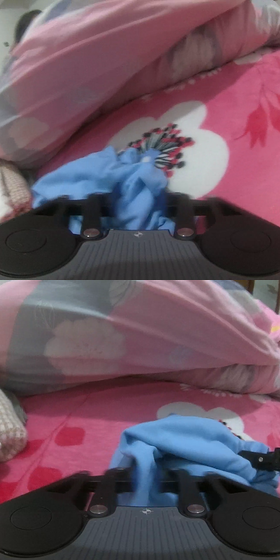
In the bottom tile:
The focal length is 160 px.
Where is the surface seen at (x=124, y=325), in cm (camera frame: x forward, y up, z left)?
(19.3, 12.6, 2.2)

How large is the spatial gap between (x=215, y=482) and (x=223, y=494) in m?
0.01

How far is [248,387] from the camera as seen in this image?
15.93 inches

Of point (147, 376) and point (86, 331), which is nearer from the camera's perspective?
point (86, 331)

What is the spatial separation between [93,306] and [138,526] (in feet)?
0.75

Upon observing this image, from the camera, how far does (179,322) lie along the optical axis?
19.3 centimetres

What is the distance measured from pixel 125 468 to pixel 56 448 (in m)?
0.14

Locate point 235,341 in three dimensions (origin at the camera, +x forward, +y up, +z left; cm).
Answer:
(21.7, 13.2, -15.6)

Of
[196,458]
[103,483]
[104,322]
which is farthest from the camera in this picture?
[104,322]

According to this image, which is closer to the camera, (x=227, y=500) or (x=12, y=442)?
(x=227, y=500)

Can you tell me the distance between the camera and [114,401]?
1.024 ft

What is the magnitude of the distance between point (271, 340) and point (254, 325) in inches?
3.08

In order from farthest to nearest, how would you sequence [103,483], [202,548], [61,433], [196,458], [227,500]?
[61,433], [196,458], [103,483], [227,500], [202,548]

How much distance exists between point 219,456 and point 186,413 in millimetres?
192

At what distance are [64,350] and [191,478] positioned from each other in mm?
235

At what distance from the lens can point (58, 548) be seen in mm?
37

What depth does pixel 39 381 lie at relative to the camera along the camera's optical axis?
26.4cm

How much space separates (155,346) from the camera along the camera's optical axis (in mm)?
229

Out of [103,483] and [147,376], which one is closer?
[103,483]

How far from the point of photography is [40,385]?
278 mm

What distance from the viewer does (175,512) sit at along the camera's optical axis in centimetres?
6.0

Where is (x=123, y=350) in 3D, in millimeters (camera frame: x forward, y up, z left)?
(228, 103, 25)

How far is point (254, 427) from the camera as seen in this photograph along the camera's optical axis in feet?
0.99
